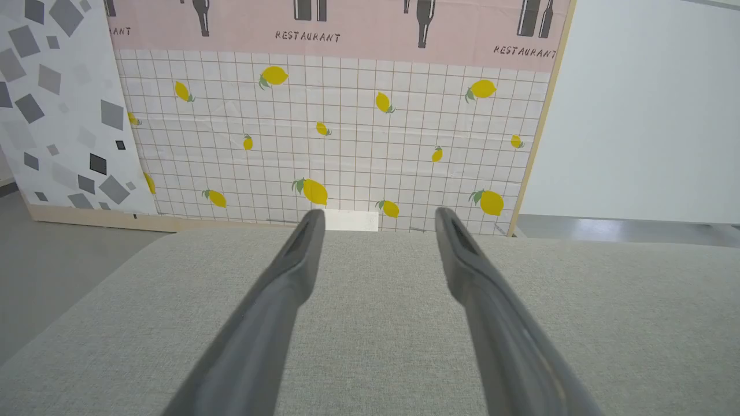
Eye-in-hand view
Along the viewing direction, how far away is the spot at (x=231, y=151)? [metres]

About 0.881 metres

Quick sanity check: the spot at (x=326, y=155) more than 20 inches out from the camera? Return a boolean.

True

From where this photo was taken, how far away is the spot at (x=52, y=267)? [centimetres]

About 83.1 centimetres

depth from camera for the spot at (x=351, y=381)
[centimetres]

About 21.8 centimetres

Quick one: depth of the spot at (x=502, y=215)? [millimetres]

About 942 millimetres

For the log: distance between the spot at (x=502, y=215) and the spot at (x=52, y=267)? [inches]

About 56.9 inches

